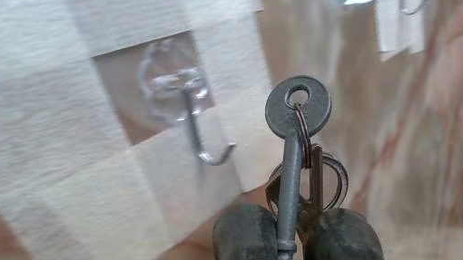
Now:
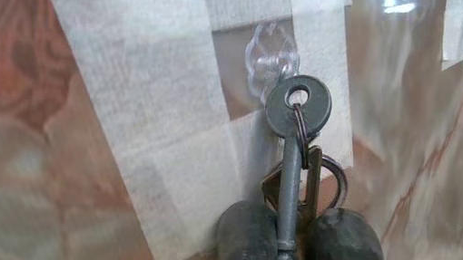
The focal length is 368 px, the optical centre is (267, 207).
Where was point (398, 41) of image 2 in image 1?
[325, 39]
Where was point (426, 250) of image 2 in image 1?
[394, 239]
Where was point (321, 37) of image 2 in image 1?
[230, 47]
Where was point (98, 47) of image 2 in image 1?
out of view
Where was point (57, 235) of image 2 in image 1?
out of view
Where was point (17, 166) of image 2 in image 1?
out of view
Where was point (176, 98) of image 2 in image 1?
[61, 131]
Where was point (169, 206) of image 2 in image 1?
[71, 242]
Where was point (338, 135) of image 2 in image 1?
[266, 142]
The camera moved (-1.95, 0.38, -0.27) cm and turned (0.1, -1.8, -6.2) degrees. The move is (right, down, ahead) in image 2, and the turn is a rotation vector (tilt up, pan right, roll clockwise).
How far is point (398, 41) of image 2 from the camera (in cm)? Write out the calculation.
Match in image 1: (325, 39)
Lens distortion: small
Corrected for the turn = (325, 39) rotated by (-0.1, 1.8, 6.2) degrees = (355, 47)
Disparity in x = 355 - 398 = -43 px
Pixels from centre = 355 - 267 = 88 px
Depth = (focal length * move right - pixels from centre * move ahead) / disparity = (368 * (-1.95) - 88 * (-0.27)) / (-43) = (-717.6 - (-23.76)) / (-43) = -693.84 / (-43) = 16.1 cm
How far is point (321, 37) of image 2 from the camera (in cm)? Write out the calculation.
Match in image 1: (230, 47)
Lens distortion: small
Corrected for the turn = (230, 47) rotated by (-0.1, 1.8, 6.2) degrees = (259, 46)
Disparity in x = 259 - 321 = -62 px
Pixels from centre = 259 - 267 = -8 px
Depth = (focal length * move right - pixels from centre * move ahead) / disparity = (368 * (-1.95) - (-8) * (-0.27)) / (-62) = (-717.6 - 2.16) / (-62) = -719.76 / (-62) = 11.6 cm
